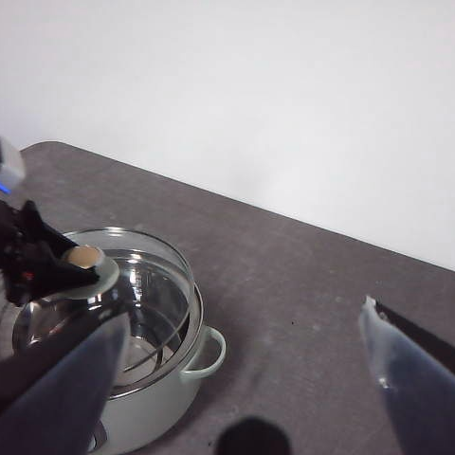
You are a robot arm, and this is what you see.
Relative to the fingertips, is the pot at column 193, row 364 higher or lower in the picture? Lower.
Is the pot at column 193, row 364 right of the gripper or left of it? Left.
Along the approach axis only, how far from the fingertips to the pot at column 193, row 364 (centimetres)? Approx. 28.6 cm.
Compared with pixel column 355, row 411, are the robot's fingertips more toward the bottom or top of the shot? Top.
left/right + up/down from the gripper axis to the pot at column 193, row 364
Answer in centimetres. 6.0 cm left, 25.4 cm down.
